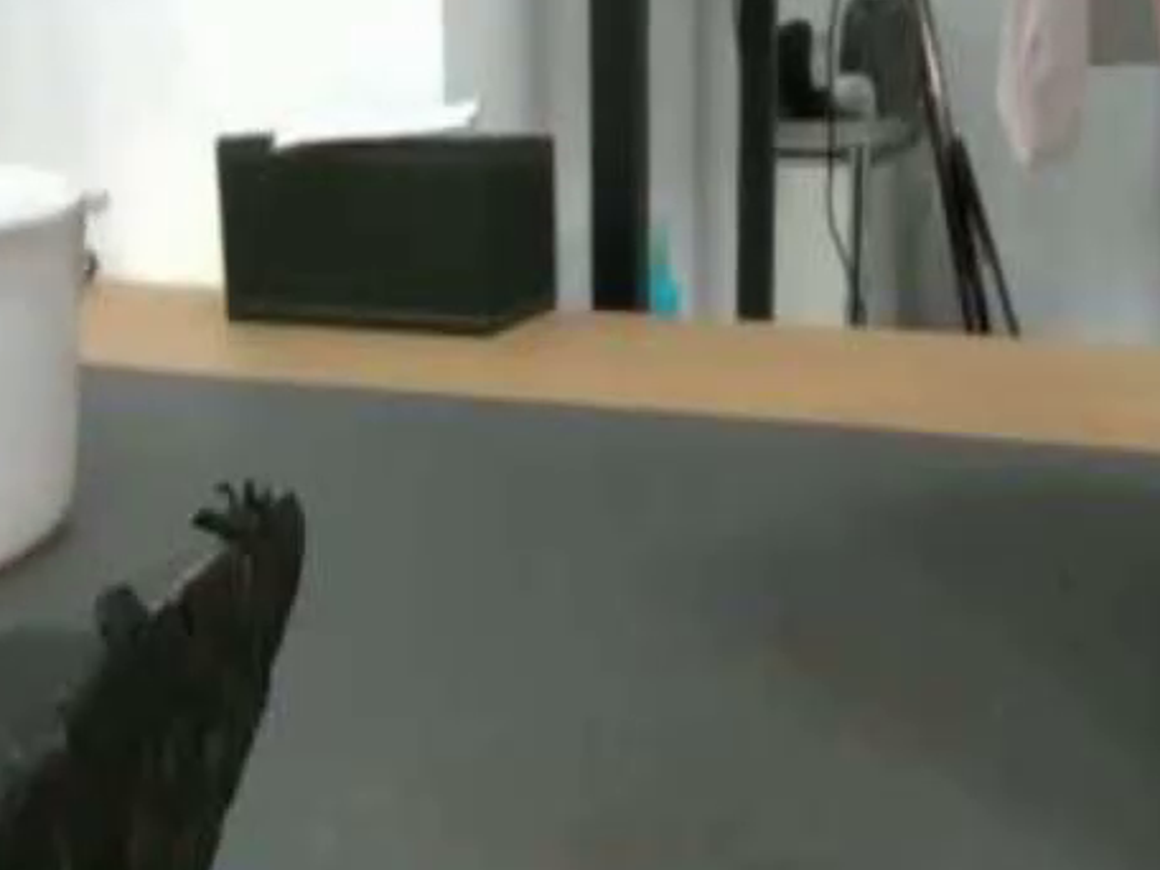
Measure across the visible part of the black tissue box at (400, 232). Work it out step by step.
Actual span ≈ 22.4 cm
Edges: (223, 235), (553, 231)
Span in pixels = √((553 - 223)² + (235 - 231)²) = 330 px
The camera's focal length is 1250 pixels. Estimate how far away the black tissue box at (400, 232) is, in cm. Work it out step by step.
Depth = focal length × actual span / span in pixels = 1250 × 22.4 / 330 = 84.8 cm
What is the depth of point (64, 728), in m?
0.085
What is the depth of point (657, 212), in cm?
126.9
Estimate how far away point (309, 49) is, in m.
0.951
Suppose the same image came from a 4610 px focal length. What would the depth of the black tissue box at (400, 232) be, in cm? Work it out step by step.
Depth = focal length × actual span / span in pixels = 4610 × 22.4 / 330 = 312.9 cm
